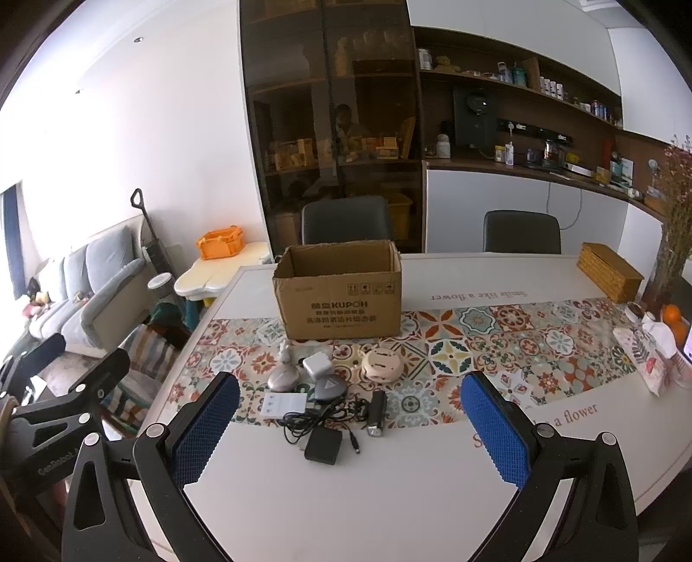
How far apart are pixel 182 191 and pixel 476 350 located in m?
2.028

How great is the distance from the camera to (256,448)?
1.132ft

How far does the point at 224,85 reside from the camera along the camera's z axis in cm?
116.2

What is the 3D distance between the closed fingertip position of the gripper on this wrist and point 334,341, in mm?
414

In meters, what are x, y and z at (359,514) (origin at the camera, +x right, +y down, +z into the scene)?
(0.011, 0.277, 0.258)

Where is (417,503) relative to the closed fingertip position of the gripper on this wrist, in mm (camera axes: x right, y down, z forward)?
(86, 230, 133)

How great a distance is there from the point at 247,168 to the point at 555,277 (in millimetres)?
1734

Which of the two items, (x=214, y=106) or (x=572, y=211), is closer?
(x=572, y=211)

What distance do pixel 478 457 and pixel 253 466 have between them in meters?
0.329

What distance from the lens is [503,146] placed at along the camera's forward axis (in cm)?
125.7

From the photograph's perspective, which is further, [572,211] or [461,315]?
[572,211]

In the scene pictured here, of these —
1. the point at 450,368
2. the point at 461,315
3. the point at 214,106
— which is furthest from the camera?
the point at 214,106

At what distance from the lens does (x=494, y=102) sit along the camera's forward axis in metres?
1.078

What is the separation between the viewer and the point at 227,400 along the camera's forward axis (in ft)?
0.313

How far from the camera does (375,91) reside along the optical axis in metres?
1.073

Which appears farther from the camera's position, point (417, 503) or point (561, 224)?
point (561, 224)

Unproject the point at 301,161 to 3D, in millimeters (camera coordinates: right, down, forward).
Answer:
(-252, -704, 1230)

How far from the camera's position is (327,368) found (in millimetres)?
448

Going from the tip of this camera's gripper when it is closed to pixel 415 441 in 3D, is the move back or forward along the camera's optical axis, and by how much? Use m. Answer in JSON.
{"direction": "forward", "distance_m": 0.213}

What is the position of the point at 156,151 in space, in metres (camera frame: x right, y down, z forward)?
(-1.445, -1.088, 1.369)

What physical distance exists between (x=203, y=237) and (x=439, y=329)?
1651 millimetres

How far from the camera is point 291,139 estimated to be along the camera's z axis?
1.153 m

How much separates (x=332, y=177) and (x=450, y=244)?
0.694m

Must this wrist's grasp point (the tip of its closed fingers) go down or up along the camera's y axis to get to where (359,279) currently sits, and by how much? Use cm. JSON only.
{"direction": "up", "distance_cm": 6.7}

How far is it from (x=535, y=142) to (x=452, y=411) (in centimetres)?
178.9

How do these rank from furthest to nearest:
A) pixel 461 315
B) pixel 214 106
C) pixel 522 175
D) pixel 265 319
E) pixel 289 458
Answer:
pixel 214 106 → pixel 522 175 → pixel 265 319 → pixel 461 315 → pixel 289 458

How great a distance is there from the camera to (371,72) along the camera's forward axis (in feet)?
3.073
